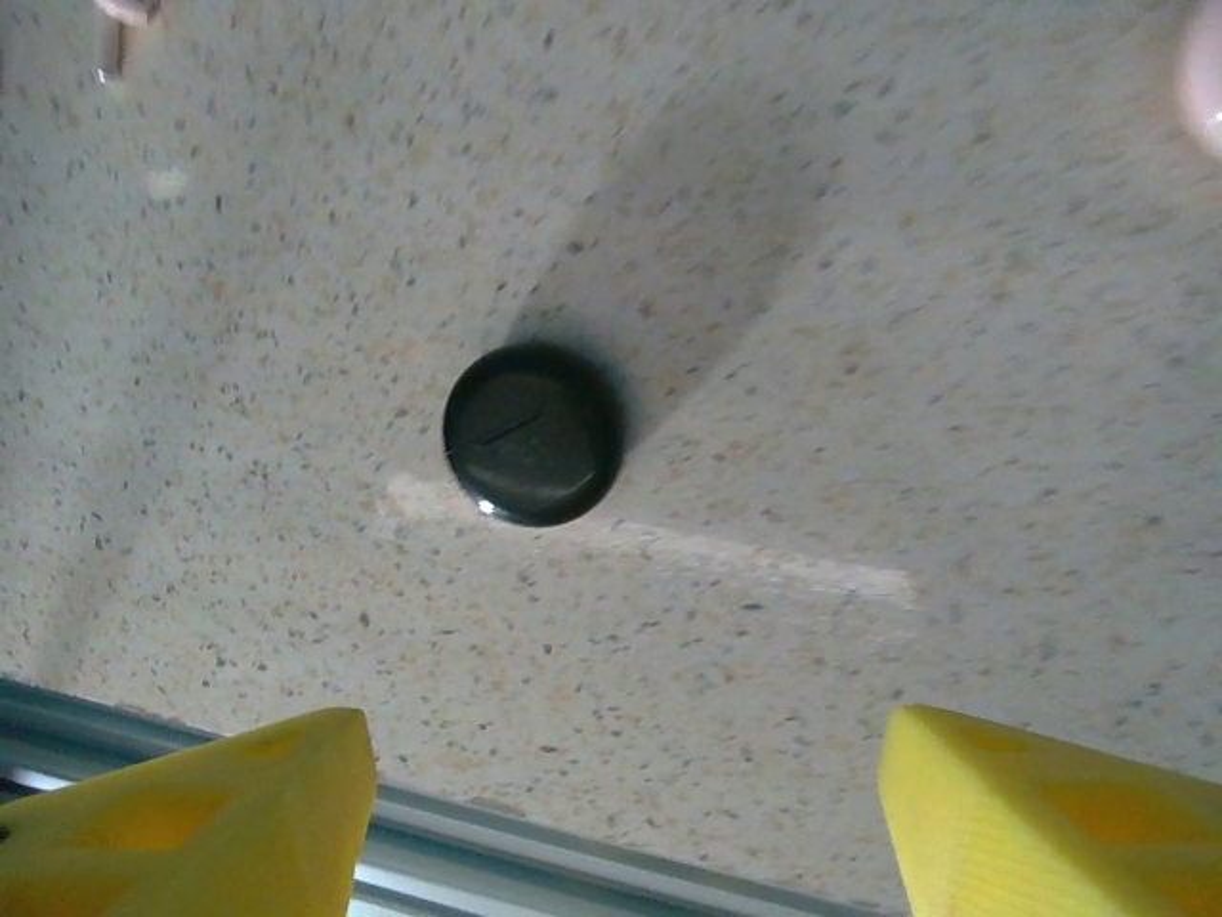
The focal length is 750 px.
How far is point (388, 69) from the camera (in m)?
0.189
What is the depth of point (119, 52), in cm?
20.1
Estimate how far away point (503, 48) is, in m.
0.182
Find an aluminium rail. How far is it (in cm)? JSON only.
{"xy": [499, 858], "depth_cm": 26.7}
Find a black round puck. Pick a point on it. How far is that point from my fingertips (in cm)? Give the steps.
Where the fingertips would meet: at (625, 744), depth ≈ 9.3 cm
Black round puck: at (531, 432), depth ≈ 18.9 cm
Forward = object depth − fingertip depth = 18.9 − 9.3 = 9.6 cm
Right of the fingertips ≈ -2.2 cm
Down from the fingertips ≈ -4.3 cm
Total distance = √(forward² + right² + down²) = √(9.6² + (-2.2)² + (-4.3)²) = 10.7 cm
